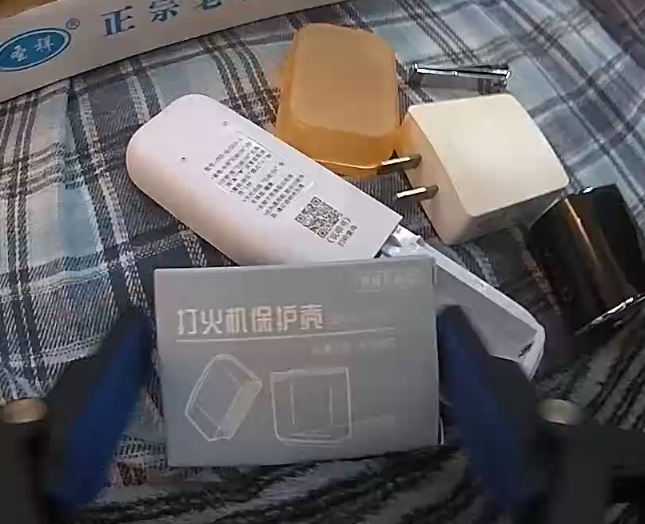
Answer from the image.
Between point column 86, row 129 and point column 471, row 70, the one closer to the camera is point column 86, row 129.
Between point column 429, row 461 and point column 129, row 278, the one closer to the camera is point column 429, row 461.
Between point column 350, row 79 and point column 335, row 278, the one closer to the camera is point column 335, row 278.
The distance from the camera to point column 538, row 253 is 0.159 metres.
